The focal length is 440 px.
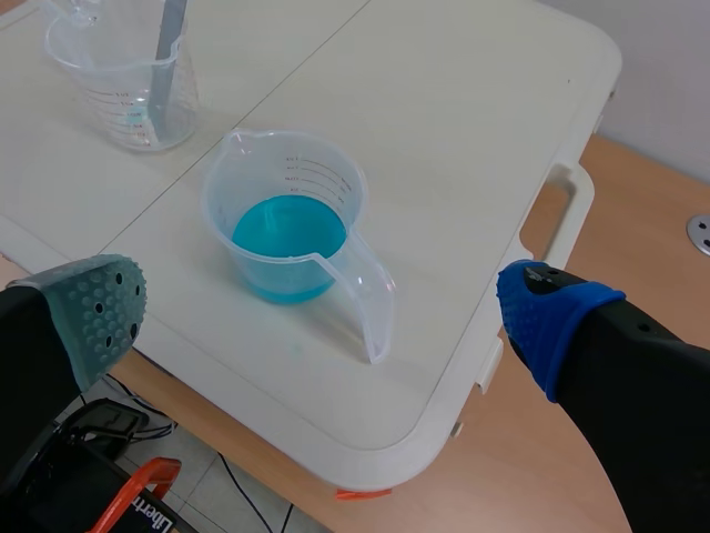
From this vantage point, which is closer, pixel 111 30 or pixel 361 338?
pixel 361 338

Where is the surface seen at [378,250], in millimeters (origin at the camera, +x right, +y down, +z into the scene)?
(13, -10, 334)

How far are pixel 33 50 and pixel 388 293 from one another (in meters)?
0.413

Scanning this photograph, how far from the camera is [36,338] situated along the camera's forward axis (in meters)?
0.079

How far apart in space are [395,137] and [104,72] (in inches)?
8.86

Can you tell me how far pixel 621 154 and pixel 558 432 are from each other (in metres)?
0.471

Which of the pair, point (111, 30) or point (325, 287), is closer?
point (325, 287)

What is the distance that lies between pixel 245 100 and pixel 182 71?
0.078 meters

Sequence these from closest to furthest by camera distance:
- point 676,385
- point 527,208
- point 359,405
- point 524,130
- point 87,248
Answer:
point 676,385, point 359,405, point 87,248, point 527,208, point 524,130

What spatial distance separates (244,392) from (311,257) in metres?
0.112

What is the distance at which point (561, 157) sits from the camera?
1.298ft

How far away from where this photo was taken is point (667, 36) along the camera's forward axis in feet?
1.851

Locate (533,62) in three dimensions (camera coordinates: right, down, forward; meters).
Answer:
(0.178, -0.208, 0.445)

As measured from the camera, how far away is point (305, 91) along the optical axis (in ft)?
1.322

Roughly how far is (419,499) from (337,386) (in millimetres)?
263

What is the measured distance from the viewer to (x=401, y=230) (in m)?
0.343

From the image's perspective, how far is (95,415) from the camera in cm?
45.8

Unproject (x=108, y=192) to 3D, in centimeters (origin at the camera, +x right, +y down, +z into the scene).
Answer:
(-19.8, -5.6, 33.6)

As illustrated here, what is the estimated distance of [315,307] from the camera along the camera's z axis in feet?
1.014

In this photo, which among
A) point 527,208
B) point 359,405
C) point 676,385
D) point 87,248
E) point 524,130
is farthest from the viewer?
point 524,130

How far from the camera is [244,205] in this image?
0.308m

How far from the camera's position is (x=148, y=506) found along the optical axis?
16.35 inches
